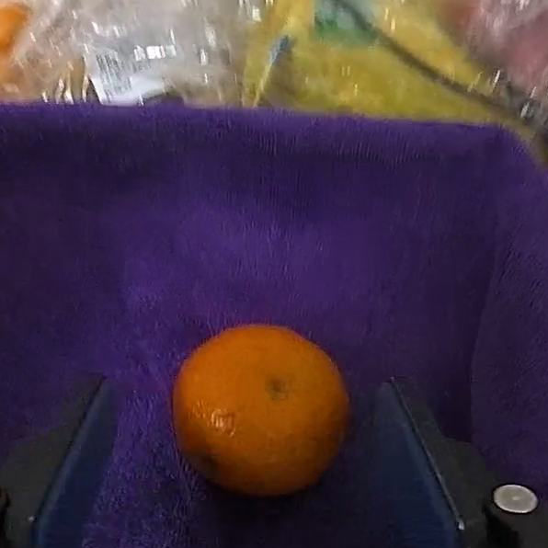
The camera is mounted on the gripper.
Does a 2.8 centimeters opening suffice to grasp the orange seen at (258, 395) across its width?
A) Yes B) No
B
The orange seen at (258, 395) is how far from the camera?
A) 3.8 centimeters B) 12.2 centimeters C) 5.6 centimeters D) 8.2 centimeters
B
